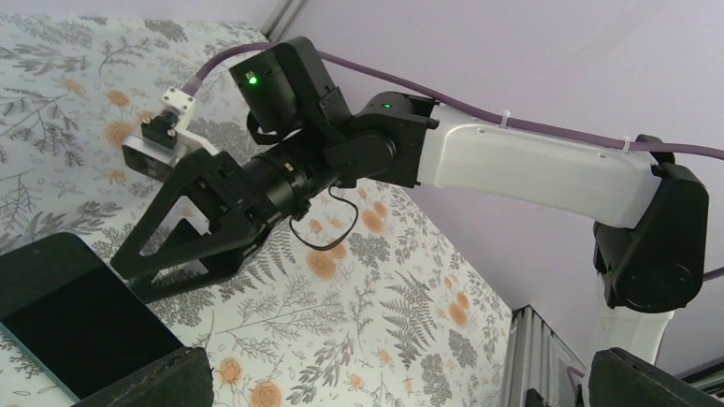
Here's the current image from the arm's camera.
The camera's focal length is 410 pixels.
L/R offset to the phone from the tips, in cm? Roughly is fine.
left 23 centimetres
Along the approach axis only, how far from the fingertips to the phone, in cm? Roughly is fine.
approximately 15 centimetres
